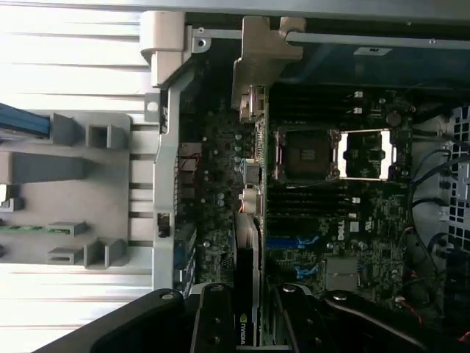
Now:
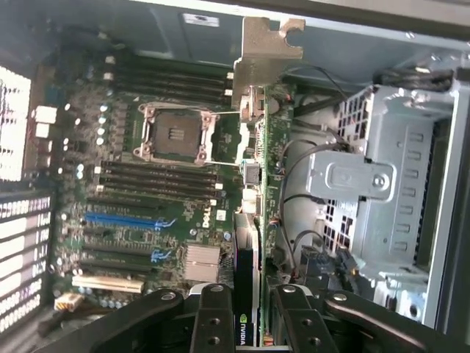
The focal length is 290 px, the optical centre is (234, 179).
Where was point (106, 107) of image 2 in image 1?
[240, 135]
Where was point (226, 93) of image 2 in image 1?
[356, 111]
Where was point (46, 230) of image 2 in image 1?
[194, 259]
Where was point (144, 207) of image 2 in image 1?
[283, 227]
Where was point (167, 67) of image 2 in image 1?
[292, 91]
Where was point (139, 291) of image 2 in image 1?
hidden
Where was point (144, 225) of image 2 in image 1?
[283, 244]
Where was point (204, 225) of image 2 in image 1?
[339, 238]
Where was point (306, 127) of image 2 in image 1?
[424, 135]
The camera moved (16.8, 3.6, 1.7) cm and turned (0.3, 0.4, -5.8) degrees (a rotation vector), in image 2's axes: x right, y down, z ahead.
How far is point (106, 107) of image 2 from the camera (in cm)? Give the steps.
Match in image 1: (240, 135)
Lens distortion: small
Corrected for the turn = (240, 135) rotated by (-0.3, -0.4, 5.8) degrees = (242, 137)
Shift in x = 242 - 106 = 136 px
Pixels from centre = 242 - 234 = 8 px
Depth = (focal length · move right - pixels from centre · move ahead) / shift = (290 · 16.8 - 8 · 1.7) / 136 = (4872 - 13.6) / 136 = 4858.4 / 136 = 35.7 cm
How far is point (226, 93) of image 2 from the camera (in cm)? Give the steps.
Match in image 1: (356, 111)
Lens distortion: small
Corrected for the turn = (356, 111) rotated by (-0.3, -0.4, 5.8) degrees = (360, 125)
Shift in x = 360 - 226 = 134 px
Pixels from centre = 360 - 234 = 126 px
Depth = (focal length · move right - pixels from centre · move ahead) / shift = (290 · 16.8 - 126 · 1.7) / 134 = (4872 - 214.2) / 134 = 4657.8 / 134 = 34.8 cm
